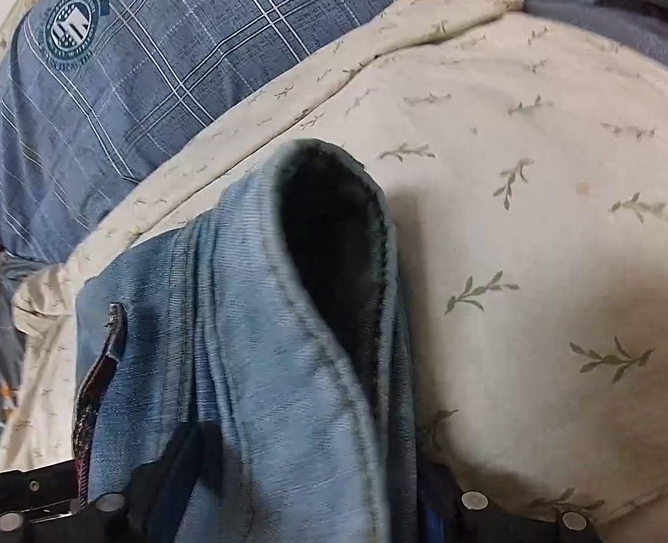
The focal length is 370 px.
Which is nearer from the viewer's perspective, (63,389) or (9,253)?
(63,389)

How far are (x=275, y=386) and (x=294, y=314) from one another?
0.067ft

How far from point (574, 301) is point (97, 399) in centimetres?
17.3

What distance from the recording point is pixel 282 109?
30.4 centimetres

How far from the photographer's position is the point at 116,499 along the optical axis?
6.1 centimetres

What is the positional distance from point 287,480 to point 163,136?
461 millimetres

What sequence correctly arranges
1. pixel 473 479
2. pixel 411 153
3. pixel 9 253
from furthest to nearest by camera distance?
pixel 9 253
pixel 411 153
pixel 473 479

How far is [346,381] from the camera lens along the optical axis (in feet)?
0.279

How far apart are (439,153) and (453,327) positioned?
92mm

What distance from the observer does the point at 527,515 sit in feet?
0.248

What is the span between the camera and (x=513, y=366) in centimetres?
10.2

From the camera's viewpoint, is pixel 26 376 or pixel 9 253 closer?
pixel 26 376

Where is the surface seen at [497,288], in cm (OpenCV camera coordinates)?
(5.6, 0.4, 11.8)

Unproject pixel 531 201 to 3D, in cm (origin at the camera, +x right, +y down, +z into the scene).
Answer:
(7.7, -2.9, 12.8)

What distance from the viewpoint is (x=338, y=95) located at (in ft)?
0.859

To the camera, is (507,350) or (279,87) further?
(279,87)

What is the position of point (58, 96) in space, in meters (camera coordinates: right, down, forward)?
(-0.397, -0.291, 0.396)

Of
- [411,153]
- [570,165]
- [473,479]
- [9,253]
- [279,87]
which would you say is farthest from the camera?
[9,253]

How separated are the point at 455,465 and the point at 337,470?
41 mm

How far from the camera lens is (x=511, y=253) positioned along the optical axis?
12.2 centimetres

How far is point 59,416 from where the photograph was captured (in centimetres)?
29.2

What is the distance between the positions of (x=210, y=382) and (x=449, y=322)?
8.1cm

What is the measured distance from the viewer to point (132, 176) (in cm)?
45.7
